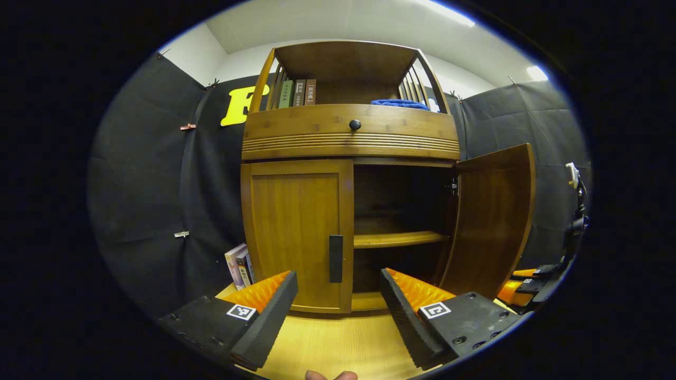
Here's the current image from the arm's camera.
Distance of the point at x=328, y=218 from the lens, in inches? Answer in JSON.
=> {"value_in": 15.3}
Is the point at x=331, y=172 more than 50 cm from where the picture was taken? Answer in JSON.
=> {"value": false}
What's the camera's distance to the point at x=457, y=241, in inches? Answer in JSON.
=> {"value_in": 12.6}
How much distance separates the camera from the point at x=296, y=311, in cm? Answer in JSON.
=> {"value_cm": 46.6}
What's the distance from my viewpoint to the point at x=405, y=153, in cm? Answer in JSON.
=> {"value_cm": 35.6}
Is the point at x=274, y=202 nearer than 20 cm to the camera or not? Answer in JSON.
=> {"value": false}
